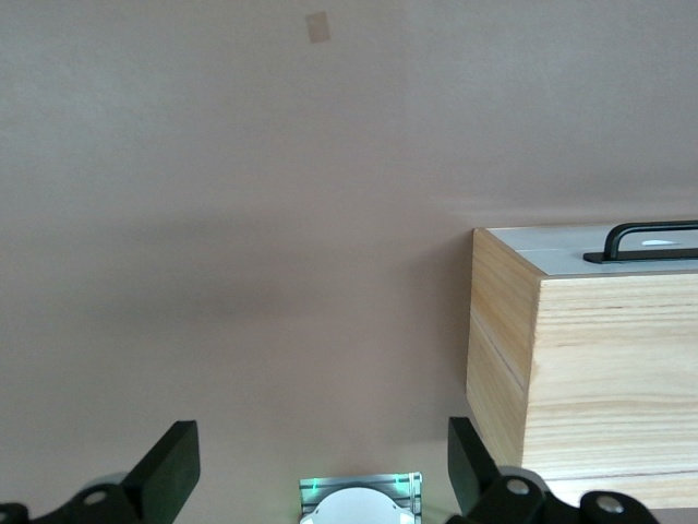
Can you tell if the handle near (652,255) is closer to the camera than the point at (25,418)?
Yep
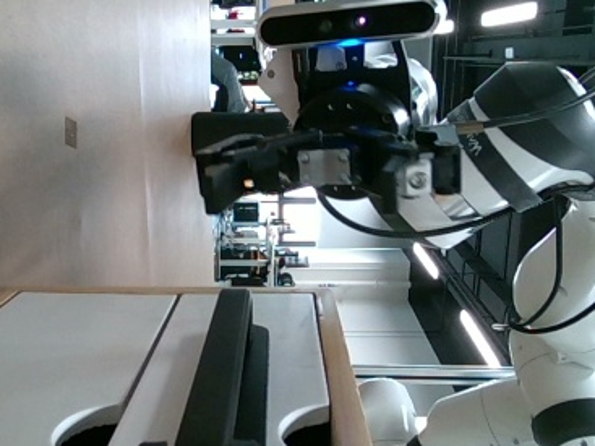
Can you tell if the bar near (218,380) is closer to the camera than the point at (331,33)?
Yep
